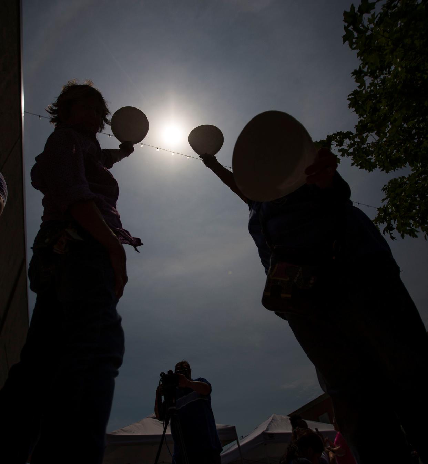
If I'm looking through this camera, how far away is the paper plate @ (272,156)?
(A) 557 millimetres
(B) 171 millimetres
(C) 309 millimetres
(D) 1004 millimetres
D
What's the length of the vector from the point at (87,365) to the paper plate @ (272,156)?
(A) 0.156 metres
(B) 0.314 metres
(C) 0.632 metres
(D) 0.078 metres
C
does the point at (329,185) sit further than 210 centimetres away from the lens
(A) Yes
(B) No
B
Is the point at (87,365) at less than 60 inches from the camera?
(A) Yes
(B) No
A
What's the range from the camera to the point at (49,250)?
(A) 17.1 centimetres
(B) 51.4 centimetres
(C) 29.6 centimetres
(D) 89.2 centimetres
D
